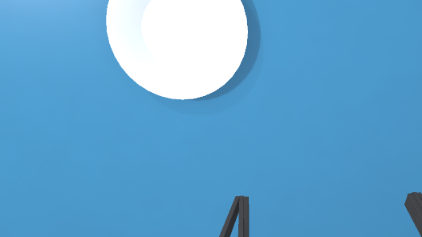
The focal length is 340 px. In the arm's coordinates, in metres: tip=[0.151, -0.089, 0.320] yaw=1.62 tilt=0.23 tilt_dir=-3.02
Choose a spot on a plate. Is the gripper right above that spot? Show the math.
Plate: at (177, 26)
Where the gripper would land: (278, 63)
Offset right in the image ≈ -0.121 m
Offset up in the image ≈ 0.047 m
Image right, in the arm's axes = (cos(yaw), sin(yaw)) = (cos(1.62), sin(1.62)) = (-0.049, 0.999)
Image up, in the arm's axes = (-sin(yaw), cos(yaw)) = (-0.999, -0.049)
Move = offset right × image right + offset up × image up = -0.121 × (-0.049, 0.999) + 0.047 × (-0.999, -0.049) = (-0.041, -0.123) m
Goal = tip + move = (0.151, -0.089) + (-0.041, -0.123) = (0.110, -0.212) m
Length of the move = √((-0.041)² + (-0.123)²) = 0.130 m
Lined up (within 0.02 m)? 0.130 ≥ 0.02, so no
